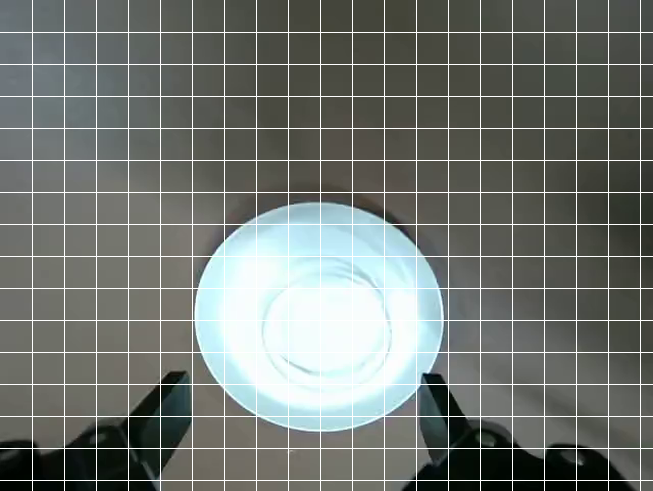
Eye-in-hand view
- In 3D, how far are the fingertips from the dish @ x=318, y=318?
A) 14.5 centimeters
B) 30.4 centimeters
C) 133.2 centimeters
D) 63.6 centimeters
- A
